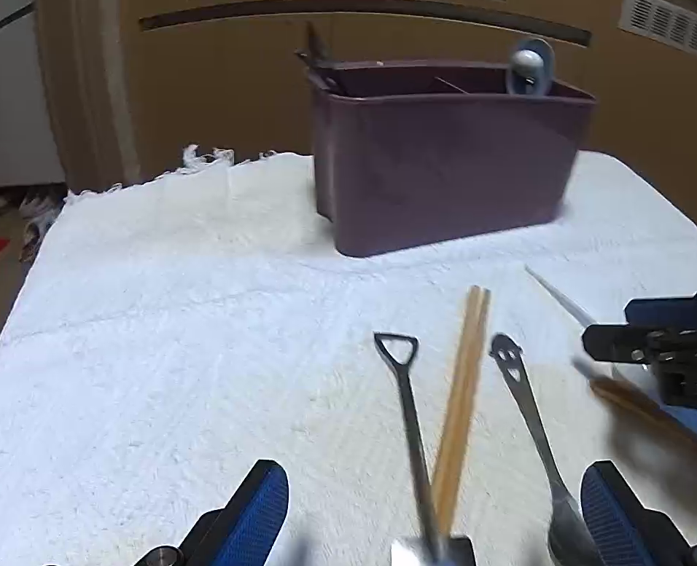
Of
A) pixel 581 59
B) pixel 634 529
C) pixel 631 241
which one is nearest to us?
pixel 634 529

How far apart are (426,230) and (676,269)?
202 millimetres

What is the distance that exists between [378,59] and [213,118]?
380 mm

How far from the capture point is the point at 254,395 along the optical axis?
0.678 feet

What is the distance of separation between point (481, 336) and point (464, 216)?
96mm

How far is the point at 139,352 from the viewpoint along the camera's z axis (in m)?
0.23

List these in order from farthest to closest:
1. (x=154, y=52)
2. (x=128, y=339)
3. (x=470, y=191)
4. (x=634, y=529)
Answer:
1. (x=154, y=52)
2. (x=470, y=191)
3. (x=128, y=339)
4. (x=634, y=529)

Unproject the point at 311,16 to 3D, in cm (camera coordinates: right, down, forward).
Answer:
(-8.9, -48.8, 71.9)

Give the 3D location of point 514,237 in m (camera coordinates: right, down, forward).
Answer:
(0.117, -0.034, 0.306)

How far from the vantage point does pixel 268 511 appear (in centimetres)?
10.3

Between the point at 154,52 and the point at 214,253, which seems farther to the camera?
the point at 154,52

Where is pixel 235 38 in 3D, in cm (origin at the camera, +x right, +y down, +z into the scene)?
(-24.0, -48.3, 77.7)

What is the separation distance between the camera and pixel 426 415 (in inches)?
7.69

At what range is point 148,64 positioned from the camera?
849mm

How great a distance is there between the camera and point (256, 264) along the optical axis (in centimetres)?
28.3

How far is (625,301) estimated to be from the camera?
0.834 ft

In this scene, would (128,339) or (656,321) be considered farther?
(128,339)

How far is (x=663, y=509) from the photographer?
14.5cm

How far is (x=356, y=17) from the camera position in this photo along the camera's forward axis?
701 millimetres

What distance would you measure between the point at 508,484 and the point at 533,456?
2.0 cm

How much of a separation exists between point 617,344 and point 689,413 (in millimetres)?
69

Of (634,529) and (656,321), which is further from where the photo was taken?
(656,321)

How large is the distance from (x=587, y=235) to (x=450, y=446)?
22.1 centimetres
